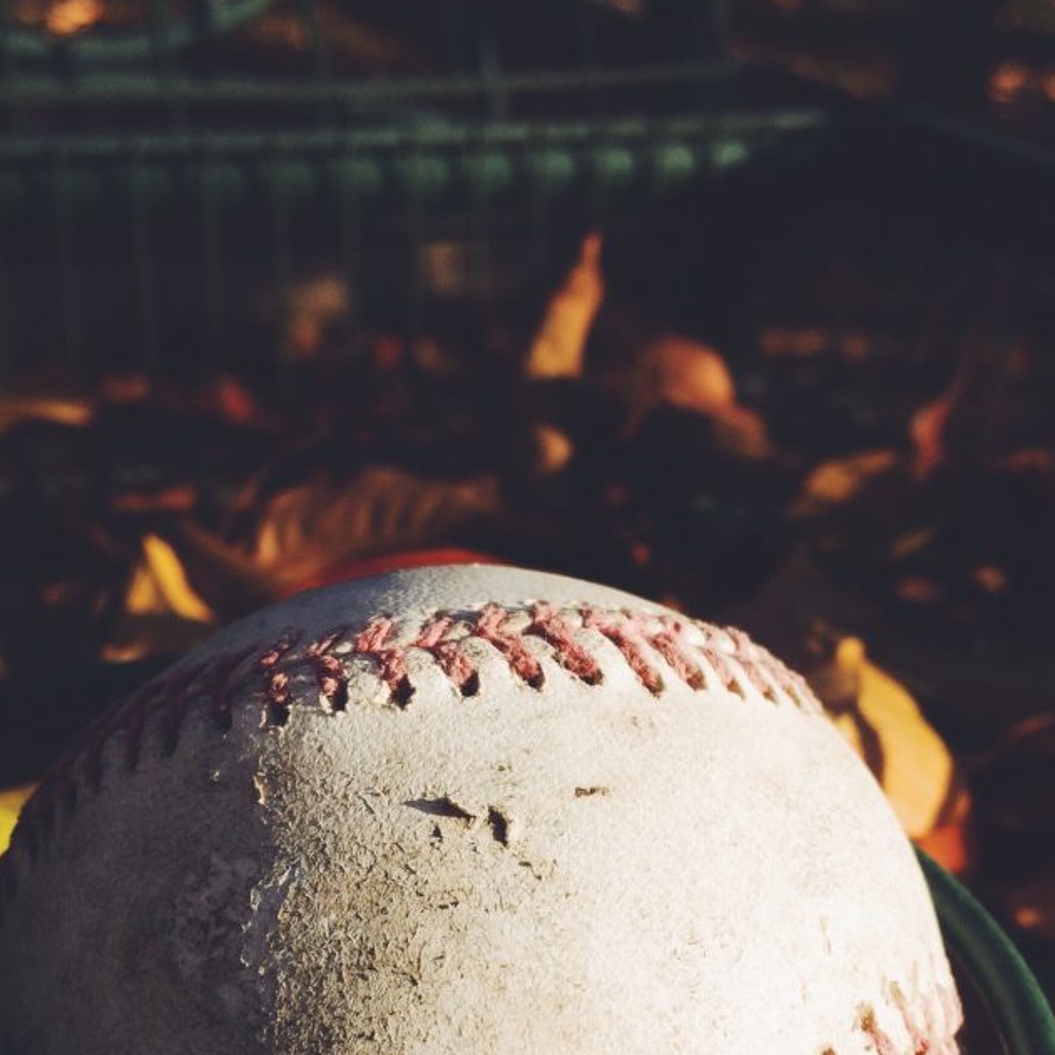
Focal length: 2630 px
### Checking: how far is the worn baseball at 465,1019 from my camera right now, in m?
0.190

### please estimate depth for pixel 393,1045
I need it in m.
0.190

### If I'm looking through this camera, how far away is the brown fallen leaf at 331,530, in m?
0.287

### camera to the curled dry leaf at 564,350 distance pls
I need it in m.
0.341

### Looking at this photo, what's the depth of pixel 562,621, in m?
0.209

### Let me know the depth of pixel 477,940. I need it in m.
0.192

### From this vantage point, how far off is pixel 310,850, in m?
0.195

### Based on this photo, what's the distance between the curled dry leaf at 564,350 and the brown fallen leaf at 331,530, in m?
0.066

